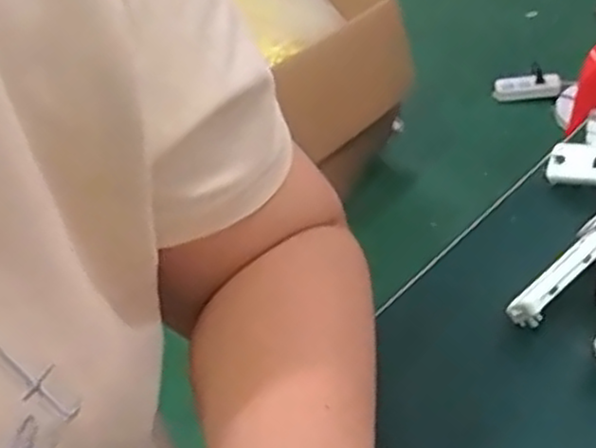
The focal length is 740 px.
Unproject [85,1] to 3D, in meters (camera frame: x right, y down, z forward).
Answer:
(-0.056, -0.060, 0.219)

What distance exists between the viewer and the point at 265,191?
0.970ft

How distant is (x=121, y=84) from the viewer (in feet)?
0.751

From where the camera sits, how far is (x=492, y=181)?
1554mm

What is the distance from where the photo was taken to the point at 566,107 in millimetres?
1701

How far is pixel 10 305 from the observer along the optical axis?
21.2 centimetres

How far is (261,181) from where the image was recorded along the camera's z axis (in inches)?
11.54

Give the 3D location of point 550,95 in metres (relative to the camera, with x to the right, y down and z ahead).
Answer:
(0.616, -0.312, 1.733)

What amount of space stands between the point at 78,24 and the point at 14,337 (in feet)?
0.285

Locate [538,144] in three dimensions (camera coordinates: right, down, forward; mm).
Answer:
(572, -187, 1686)

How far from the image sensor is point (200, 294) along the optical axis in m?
0.327

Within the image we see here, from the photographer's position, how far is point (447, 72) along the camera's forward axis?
6.339 ft

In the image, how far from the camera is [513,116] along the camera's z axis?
1.763m
